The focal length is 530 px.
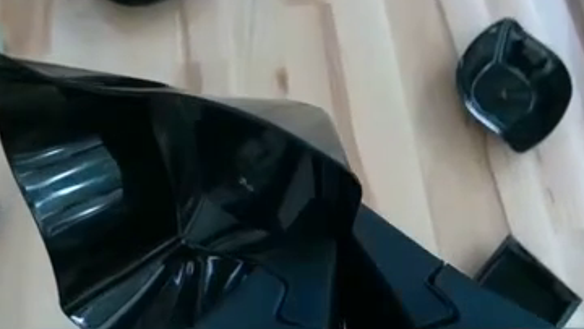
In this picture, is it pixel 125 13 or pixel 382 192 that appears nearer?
pixel 382 192

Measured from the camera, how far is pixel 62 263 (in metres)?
0.140

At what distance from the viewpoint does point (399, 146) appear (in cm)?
39.0

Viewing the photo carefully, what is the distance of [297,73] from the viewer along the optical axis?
15.82 inches

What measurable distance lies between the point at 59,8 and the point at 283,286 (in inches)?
15.88

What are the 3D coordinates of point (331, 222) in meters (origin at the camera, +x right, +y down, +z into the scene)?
(0.007, 0.010, 0.092)

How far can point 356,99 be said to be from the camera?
1.310 ft

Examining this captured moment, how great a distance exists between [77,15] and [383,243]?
0.389 meters

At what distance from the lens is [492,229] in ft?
1.229

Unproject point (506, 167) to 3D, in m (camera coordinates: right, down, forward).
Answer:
(0.160, 0.002, 0.391)

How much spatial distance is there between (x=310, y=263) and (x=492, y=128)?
336mm

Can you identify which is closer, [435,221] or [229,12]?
[435,221]

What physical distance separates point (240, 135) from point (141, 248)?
46 mm

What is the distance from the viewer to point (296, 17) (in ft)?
1.372

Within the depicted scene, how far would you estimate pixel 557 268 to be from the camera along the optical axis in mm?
369

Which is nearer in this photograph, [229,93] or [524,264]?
[524,264]

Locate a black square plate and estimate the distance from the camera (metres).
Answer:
(171,213), 0.129 metres

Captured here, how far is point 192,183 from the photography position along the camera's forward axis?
0.402 feet
